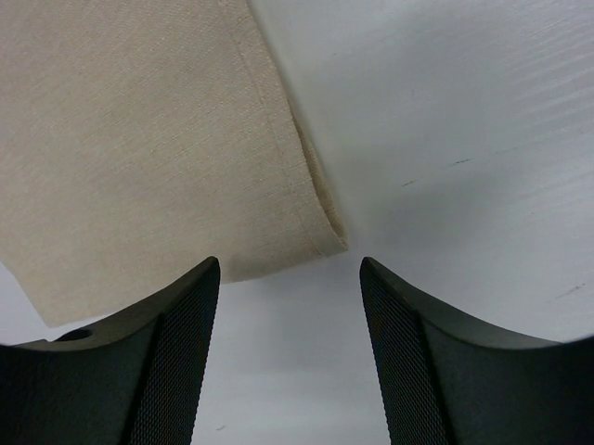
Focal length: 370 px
### Find the depth of the surface at <539, 95>. Tell me briefly.
Roughly 11.5 centimetres.

### What's the camera's distance to the surface at <267, 336>? Tell me briefly.
The camera is 20.4 centimetres from the surface at <267, 336>.

### Of the surface at <312, 413> and the surface at <391, 324>, which lies nearer to the camera? Tell me briefly.
The surface at <391, 324> is nearer.

### The surface at <180, 394> and the surface at <267, 336>: distance? Tell me briefly.
Somewhere around 10.7 centimetres.

### From this vantage point, how far off is the surface at <352, 351>? Tell me briefly.
Estimated at 18.8 centimetres.

### Would you say the surface at <180, 394> or the surface at <338, 290> is farther from the camera? Tell me briefly.
Farther: the surface at <338, 290>

